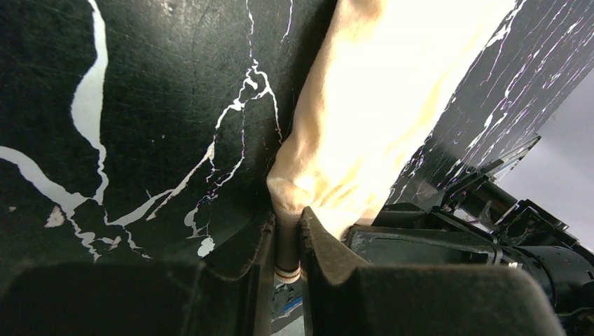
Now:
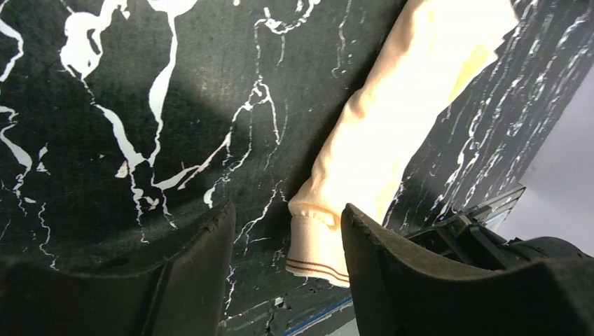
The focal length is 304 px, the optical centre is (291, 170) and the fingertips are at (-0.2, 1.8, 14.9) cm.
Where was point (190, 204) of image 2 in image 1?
[167, 231]
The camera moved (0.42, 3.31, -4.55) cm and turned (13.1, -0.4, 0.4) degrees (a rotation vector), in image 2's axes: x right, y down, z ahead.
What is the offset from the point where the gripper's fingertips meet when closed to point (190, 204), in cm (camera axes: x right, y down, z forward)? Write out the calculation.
Same point in image 1: (167, 231)
Lens distortion: small
Corrected for the turn = (167, 231) rotated by (-13.1, 0.4, -0.4) degrees = (161, 309)
Shift in y = 309 − 204 = 105 px
Pixels from centre = 309 − 170 = 139 px
Depth = (focal length × move down − pixels from centre × move ahead) / shift = (304 × 3.31 − 139 × (-4.55)) / 105 = (1006.24 − (-632.45)) / 105 = 1638.69 / 105 = 15.6 cm
Right of the camera = (x − centre x) × depth / focal length = (190 − 291) × 15.6 / 304 = -5.2 cm
Down from the camera = (y − centre y) × depth / focal length = (204 − 170) × 15.6 / 304 = 1.7 cm
From the fingertips = (right, down, depth) − fingertips = (-5.2, 1.7, 15.6) − (-0.2, 1.8, 14.9) = (-5.0, -0.1, 0.7) cm
Would the fingertips close on that exact spot? maybe
